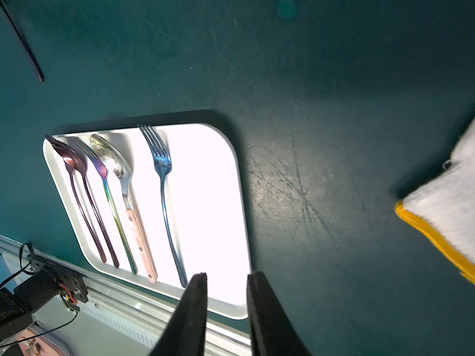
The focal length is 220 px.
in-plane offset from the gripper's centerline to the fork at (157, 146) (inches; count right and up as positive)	-2.9, 0.3
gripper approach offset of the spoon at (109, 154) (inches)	6.7
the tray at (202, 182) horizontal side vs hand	left
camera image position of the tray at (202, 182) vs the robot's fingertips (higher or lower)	higher
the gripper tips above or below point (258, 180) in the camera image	below
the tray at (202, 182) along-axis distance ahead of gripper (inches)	5.2
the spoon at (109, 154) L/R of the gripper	left
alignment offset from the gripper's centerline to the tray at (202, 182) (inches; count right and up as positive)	-1.0, -0.8
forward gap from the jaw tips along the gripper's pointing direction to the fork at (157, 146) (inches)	6.0
